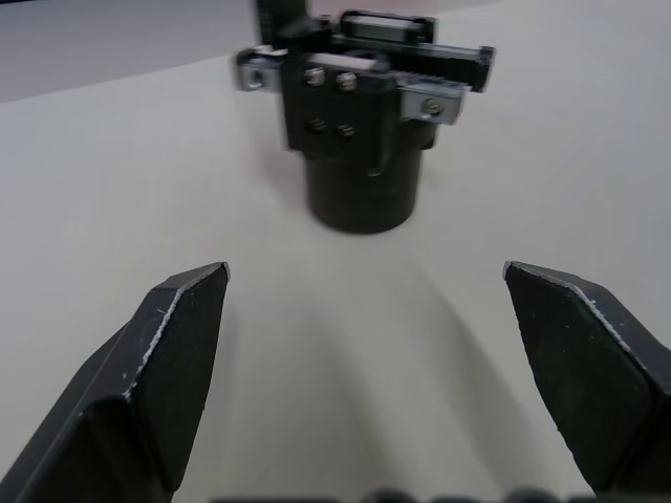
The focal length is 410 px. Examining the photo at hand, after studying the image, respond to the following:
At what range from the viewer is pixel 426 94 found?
4.57 inches

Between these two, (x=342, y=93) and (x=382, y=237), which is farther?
(x=382, y=237)

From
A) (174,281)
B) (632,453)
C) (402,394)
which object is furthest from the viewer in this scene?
(402,394)

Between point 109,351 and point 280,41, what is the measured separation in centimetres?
10.8

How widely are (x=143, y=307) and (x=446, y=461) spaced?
8.1 cm

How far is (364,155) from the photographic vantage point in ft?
0.431

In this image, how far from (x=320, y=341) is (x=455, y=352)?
0.134 feet

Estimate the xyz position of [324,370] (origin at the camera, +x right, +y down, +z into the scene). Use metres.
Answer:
(-0.003, 0.035, 0.120)

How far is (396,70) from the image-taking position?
0.434ft

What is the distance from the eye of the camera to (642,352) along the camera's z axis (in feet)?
0.201

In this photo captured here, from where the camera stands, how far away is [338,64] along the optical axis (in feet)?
0.389

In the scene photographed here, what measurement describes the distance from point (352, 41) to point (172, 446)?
12.8cm

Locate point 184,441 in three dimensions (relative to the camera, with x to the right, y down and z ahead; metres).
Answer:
(-0.026, 0.033, 0.071)

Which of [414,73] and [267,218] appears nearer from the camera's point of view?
[414,73]

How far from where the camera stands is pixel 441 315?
132mm

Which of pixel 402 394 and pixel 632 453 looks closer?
pixel 632 453

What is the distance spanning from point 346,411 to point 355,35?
11.9cm

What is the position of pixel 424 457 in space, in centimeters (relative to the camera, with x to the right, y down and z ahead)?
(2.3, 5.2, 10.3)

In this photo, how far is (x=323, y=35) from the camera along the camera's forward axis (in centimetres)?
13.6

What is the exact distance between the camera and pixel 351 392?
4.54 inches

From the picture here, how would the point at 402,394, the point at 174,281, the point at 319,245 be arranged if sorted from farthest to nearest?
1. the point at 319,245
2. the point at 402,394
3. the point at 174,281

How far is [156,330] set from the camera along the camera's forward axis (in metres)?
0.066
